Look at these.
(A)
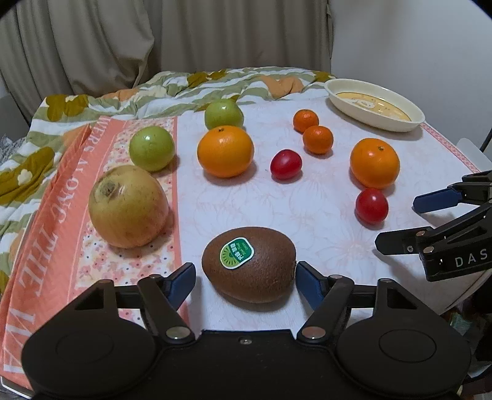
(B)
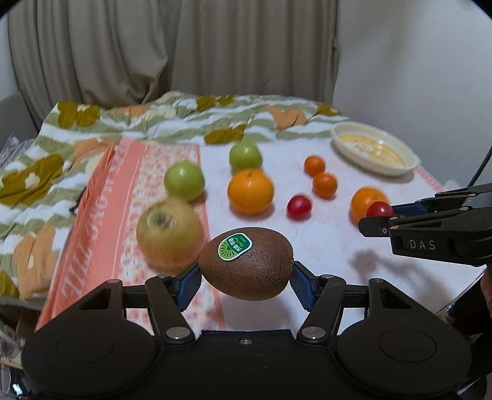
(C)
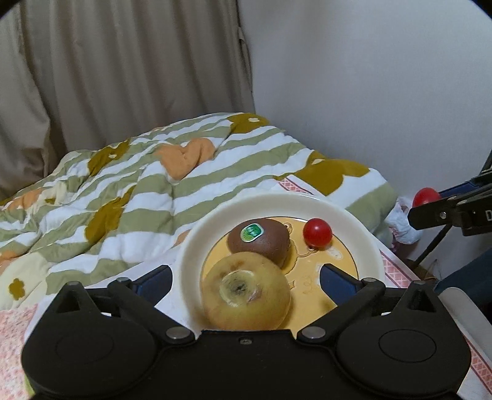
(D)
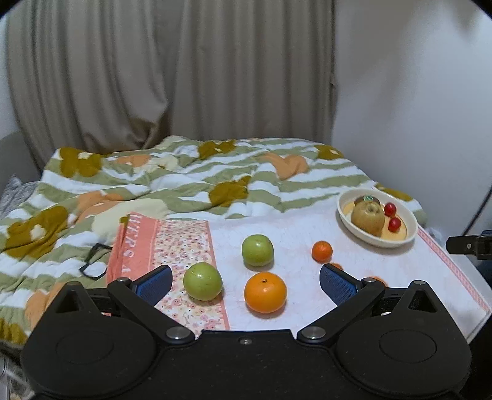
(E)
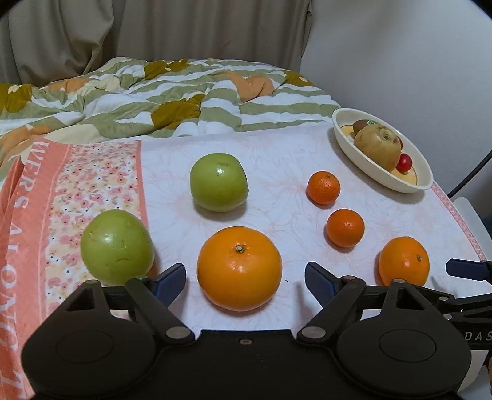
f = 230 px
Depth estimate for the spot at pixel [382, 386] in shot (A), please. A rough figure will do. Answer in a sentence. The spot at pixel [382, 386] in shot (A) has a depth from the camera of 3cm.
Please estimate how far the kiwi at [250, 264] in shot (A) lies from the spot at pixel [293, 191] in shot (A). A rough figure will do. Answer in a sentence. Measured point to point, the kiwi at [250, 264] in shot (A) and the spot at pixel [293, 191] in shot (A) are 11cm apart.
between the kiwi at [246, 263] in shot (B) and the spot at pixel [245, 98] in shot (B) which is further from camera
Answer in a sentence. Measured from the camera, the farther of the kiwi at [246, 263] in shot (B) and the spot at pixel [245, 98] in shot (B) is the spot at pixel [245, 98] in shot (B).
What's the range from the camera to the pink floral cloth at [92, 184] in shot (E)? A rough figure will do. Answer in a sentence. The pink floral cloth at [92, 184] in shot (E) lies at roughly 20cm from the camera.
